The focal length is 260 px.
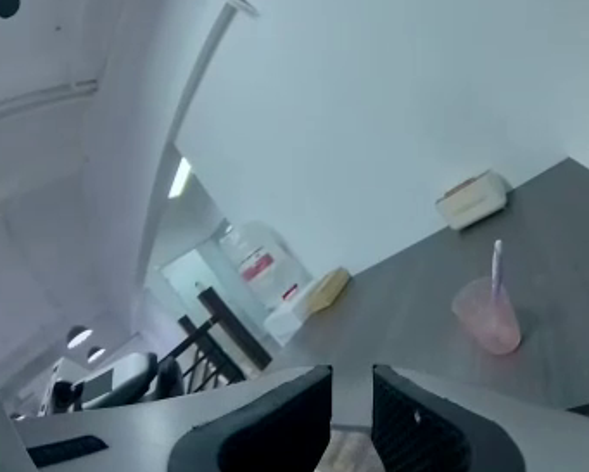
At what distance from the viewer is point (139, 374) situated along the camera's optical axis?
0.545 ft

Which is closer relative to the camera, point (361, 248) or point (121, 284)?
point (361, 248)

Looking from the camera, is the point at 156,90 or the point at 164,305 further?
the point at 164,305

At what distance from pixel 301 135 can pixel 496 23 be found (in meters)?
0.777

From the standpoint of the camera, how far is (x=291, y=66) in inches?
36.02

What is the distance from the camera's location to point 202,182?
1531 millimetres

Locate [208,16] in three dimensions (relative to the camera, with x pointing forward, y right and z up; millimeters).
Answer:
(974, -423, 970)

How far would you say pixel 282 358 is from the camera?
34.69 inches

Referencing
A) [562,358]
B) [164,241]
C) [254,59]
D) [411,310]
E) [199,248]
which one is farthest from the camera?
[199,248]

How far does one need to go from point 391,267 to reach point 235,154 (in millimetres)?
907

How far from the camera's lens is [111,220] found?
2794 mm

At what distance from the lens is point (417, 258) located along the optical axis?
0.788 meters

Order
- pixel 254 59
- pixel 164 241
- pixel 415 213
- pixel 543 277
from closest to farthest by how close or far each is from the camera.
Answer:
pixel 543 277
pixel 415 213
pixel 254 59
pixel 164 241

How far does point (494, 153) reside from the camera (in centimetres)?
63.5

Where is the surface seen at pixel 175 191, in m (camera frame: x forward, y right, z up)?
(2.134, -0.998, 0.370)

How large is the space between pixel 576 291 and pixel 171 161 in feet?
6.696

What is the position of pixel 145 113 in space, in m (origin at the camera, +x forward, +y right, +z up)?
(1.545, -0.979, 0.780)

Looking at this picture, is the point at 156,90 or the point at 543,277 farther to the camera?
the point at 156,90

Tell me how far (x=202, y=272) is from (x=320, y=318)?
2.955m

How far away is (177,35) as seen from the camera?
3.700 feet

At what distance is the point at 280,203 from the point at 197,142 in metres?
0.626

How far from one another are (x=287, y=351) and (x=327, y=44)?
111.0 cm

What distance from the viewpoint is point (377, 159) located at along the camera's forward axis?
87.8 centimetres
